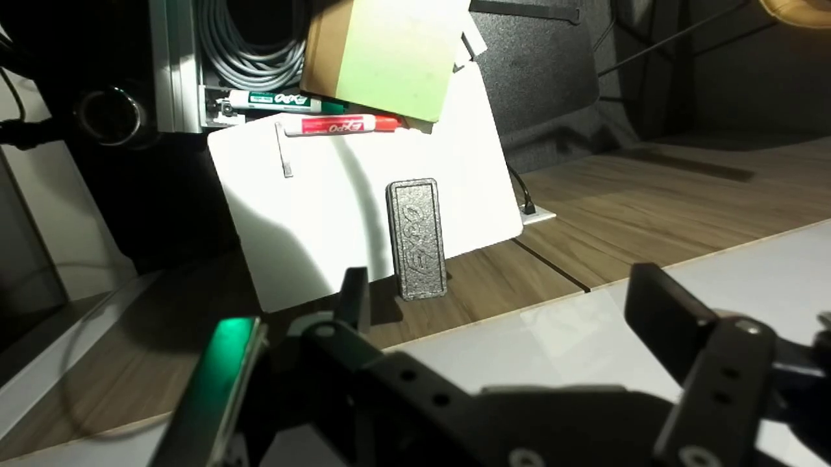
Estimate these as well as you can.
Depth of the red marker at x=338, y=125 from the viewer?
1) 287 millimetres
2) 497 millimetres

2) 497 millimetres

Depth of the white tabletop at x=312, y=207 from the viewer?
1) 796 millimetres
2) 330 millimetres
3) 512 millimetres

3) 512 millimetres

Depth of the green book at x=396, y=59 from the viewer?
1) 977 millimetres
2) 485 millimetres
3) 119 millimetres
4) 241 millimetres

2) 485 millimetres

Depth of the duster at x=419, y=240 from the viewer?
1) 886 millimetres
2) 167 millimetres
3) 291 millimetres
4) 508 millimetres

4) 508 millimetres

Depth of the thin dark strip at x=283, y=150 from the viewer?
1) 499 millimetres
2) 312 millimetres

1) 499 millimetres

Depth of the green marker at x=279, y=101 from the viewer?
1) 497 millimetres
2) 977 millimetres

1) 497 millimetres

